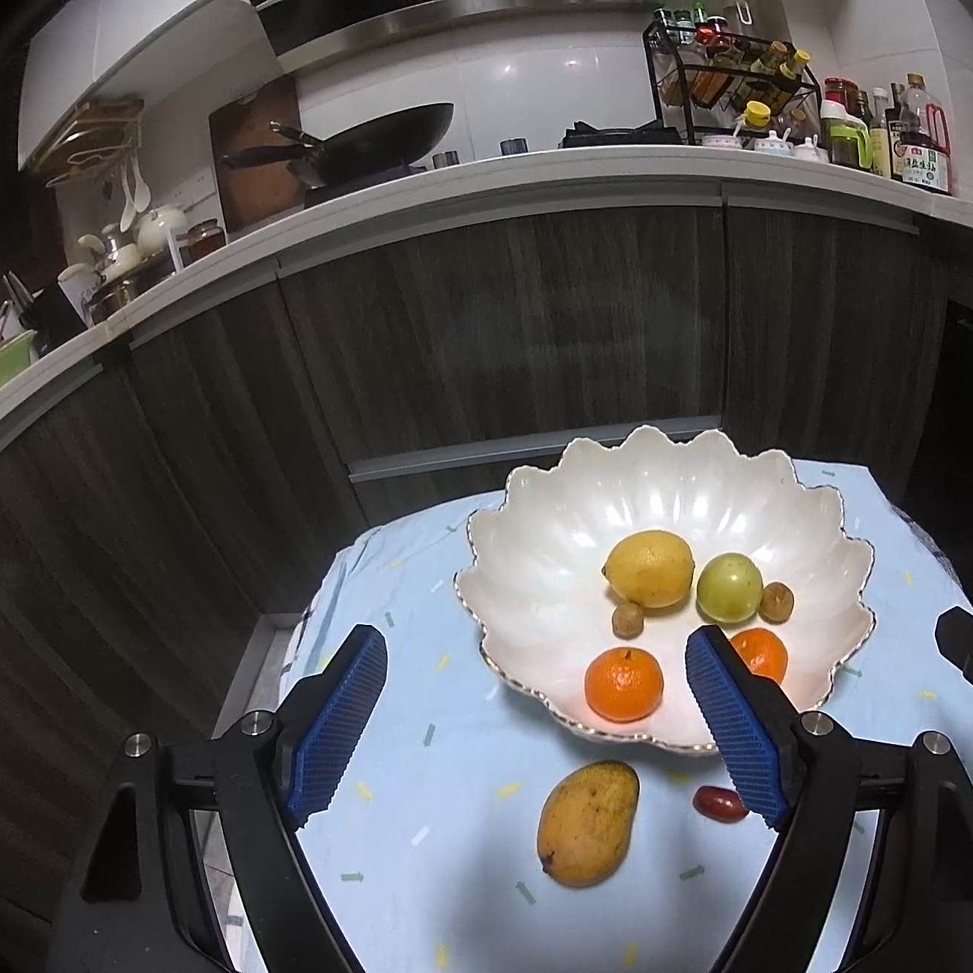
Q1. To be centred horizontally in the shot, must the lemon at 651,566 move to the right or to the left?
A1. Left.

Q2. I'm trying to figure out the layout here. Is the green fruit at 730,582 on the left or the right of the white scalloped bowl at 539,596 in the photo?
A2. Right.

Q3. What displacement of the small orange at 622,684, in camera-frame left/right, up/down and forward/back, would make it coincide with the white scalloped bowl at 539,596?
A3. Left 4.6cm; up 3.3cm; forward 10.2cm.

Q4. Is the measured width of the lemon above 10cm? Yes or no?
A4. No.

